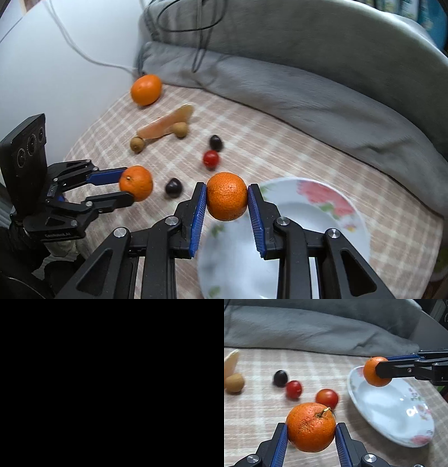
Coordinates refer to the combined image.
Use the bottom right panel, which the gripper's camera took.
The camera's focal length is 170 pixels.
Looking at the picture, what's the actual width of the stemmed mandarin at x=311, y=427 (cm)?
roughly 3.5 centimeters
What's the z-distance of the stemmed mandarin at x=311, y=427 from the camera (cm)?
roughly 11.3 centimeters
